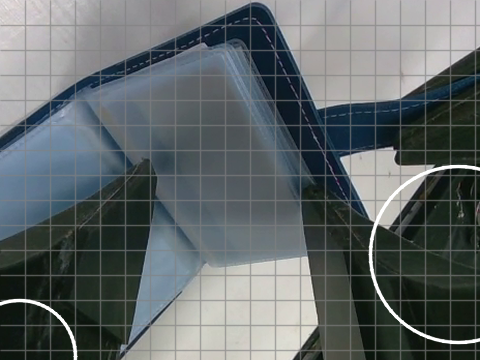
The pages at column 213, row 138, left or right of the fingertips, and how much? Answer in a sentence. The side-to-side move that centers the gripper on the pages at column 213, row 138 is 5 mm left.
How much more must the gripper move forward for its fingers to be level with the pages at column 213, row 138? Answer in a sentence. Ignoring sideways offset, the pages at column 213, row 138 are ahead of the fingertips along the tool axis by 8 mm.
